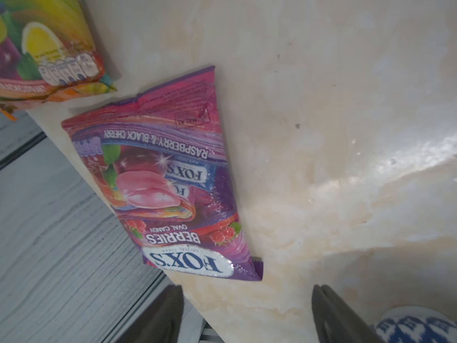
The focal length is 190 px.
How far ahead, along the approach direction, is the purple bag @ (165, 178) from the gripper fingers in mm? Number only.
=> 52
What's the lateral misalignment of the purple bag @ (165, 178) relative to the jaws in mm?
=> 50 to the left
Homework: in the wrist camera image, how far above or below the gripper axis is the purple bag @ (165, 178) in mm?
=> 32 up
